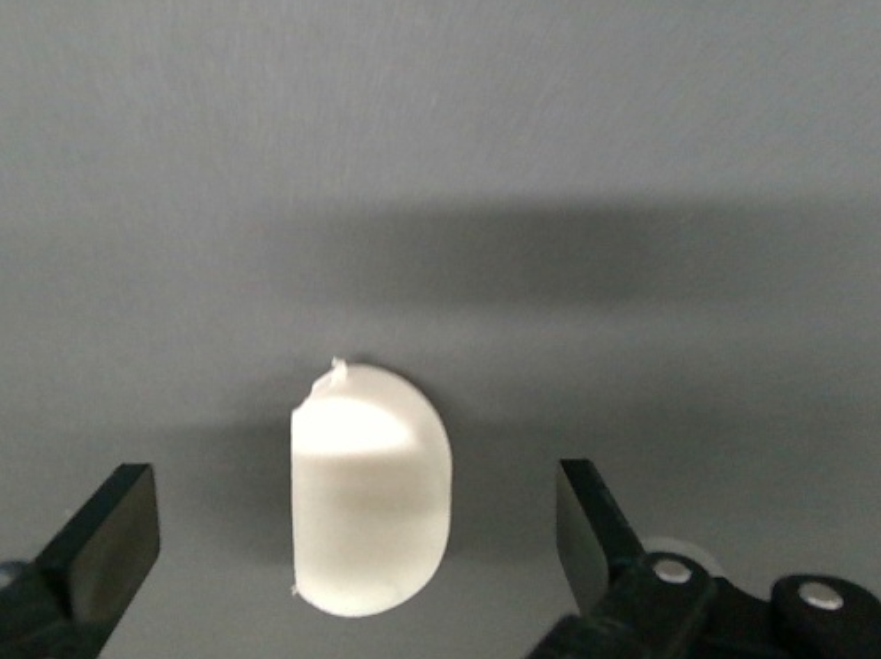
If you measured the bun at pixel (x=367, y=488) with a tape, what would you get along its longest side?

~6.7 cm.

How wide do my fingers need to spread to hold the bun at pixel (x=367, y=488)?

~4.4 cm.

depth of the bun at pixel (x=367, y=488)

~18.2 cm.

